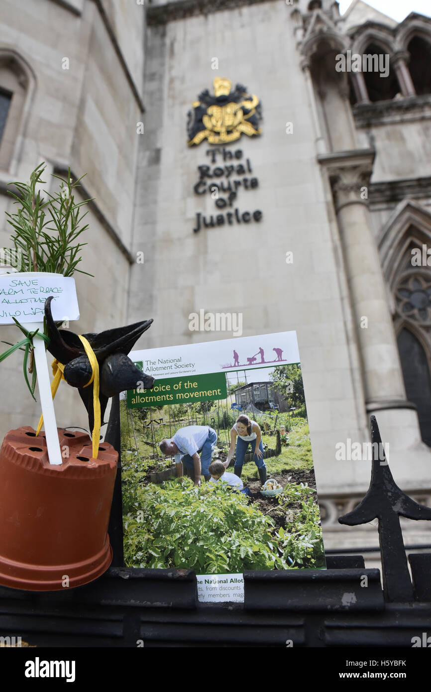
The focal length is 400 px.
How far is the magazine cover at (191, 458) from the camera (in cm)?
29.2
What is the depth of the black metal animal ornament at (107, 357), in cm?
27.2
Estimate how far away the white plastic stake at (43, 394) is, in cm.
24.0
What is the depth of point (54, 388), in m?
0.265
